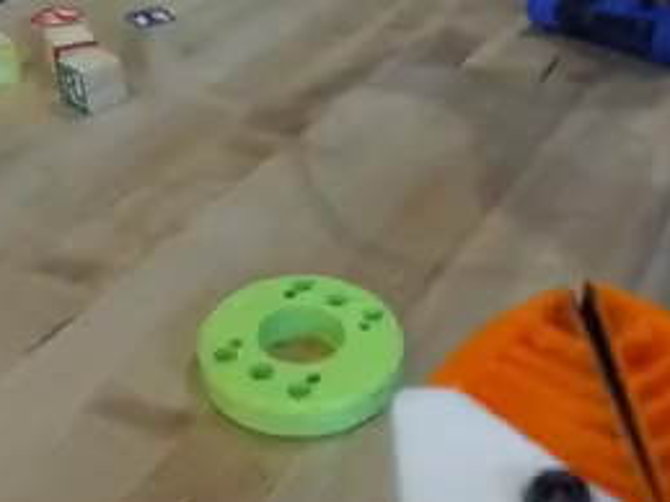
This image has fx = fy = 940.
need width of the bright green disc
[inches] Tell me briefly.
Answer: Approximately 3 inches.
